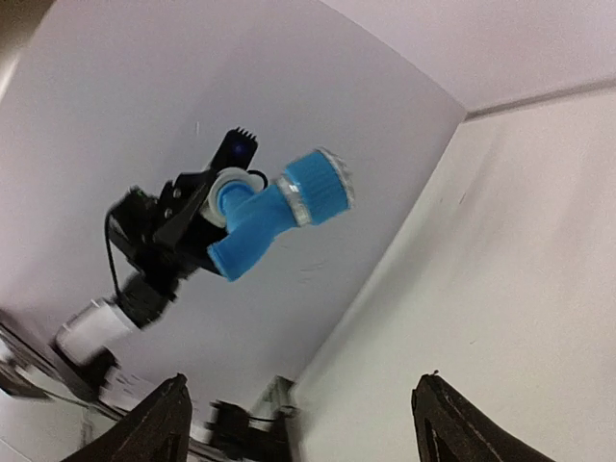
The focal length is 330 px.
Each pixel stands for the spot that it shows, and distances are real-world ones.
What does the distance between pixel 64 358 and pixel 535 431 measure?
0.60 metres

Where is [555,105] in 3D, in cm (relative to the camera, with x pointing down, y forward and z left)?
(-18.7, 36.7, -37.7)

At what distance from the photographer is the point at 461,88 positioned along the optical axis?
59.9cm

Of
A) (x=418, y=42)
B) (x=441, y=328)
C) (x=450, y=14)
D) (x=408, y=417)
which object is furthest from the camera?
(x=418, y=42)

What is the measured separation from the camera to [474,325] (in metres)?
0.34

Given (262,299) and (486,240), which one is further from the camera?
(262,299)

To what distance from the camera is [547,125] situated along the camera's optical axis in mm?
373

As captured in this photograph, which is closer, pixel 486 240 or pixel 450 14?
pixel 486 240

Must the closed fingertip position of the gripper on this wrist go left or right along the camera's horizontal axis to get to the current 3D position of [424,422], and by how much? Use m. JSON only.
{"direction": "right", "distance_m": 0.035}

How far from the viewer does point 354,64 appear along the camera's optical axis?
0.62 metres

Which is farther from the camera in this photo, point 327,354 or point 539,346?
point 327,354

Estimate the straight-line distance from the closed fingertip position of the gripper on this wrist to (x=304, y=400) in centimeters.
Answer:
58.7

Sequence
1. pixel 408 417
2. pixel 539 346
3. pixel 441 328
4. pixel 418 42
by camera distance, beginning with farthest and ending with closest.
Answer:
1. pixel 418 42
2. pixel 441 328
3. pixel 408 417
4. pixel 539 346

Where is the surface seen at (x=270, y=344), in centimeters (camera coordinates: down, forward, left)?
(24.3, 68.9, 6.5)

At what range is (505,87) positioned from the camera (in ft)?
1.62

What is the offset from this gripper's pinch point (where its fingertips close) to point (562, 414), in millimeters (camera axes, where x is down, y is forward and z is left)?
(97, 89, -211)

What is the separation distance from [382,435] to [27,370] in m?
0.86

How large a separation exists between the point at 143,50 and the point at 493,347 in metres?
0.77

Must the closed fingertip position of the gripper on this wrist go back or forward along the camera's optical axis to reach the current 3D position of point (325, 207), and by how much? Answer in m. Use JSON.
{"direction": "forward", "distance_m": 0.070}

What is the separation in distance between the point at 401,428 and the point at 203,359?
0.48 metres

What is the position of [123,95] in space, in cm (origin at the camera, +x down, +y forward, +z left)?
(-27.6, 57.1, 36.1)

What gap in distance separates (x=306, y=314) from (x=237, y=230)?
55.6cm

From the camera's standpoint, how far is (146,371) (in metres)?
0.66

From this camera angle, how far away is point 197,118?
60.1 cm

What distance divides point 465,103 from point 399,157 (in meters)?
0.21

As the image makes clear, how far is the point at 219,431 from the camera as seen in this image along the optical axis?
463 millimetres

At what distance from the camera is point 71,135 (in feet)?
1.85
